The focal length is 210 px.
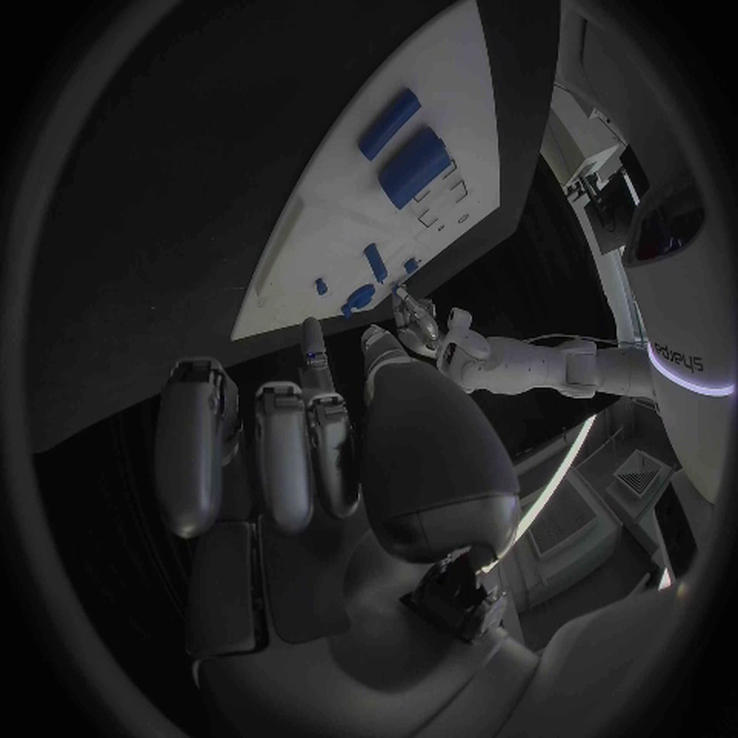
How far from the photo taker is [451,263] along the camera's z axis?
0.563m

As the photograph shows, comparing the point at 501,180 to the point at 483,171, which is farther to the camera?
the point at 501,180

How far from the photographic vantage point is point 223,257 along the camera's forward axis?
0.157 meters

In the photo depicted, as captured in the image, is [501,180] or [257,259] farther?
[501,180]

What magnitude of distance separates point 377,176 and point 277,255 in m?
0.111

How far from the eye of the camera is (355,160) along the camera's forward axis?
0.136m

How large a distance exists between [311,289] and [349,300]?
14.5cm

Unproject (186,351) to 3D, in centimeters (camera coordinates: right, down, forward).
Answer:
(-25.3, -1.9, 23.1)

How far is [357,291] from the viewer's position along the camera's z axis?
1.270 ft

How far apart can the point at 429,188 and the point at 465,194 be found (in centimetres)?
6.2

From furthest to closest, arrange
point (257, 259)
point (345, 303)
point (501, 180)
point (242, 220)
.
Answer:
1. point (345, 303)
2. point (501, 180)
3. point (257, 259)
4. point (242, 220)

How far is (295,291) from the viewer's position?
0.801ft

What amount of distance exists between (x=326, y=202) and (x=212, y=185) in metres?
0.096

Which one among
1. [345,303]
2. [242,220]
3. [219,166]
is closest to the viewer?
[219,166]

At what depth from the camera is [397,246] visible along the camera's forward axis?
0.305 metres

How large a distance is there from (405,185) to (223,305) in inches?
8.82

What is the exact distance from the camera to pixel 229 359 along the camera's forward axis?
13.40 inches

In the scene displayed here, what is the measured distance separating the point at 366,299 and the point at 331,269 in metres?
0.166

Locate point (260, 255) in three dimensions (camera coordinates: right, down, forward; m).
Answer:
(-0.107, -0.093, 0.187)

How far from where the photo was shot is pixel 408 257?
35.7cm

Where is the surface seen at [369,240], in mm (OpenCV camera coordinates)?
(8, -124, 234)

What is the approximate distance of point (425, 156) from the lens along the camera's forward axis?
132 millimetres

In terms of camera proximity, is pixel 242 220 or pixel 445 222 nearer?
pixel 242 220
